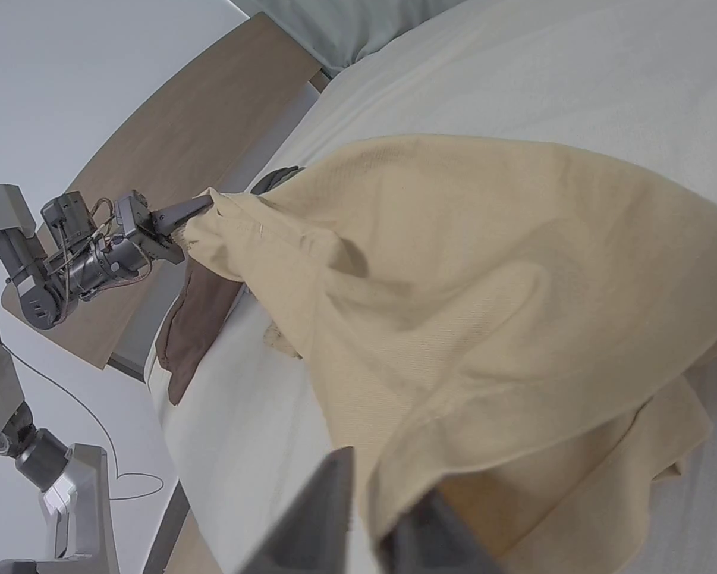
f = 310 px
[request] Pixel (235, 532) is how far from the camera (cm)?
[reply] 23.0 cm
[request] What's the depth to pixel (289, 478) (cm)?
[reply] 22.7 cm
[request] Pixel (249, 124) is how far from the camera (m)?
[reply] 1.070 m
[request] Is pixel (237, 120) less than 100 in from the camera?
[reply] yes
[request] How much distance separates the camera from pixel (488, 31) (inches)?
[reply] 17.9 in
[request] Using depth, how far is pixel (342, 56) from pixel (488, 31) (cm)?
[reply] 95.7 cm
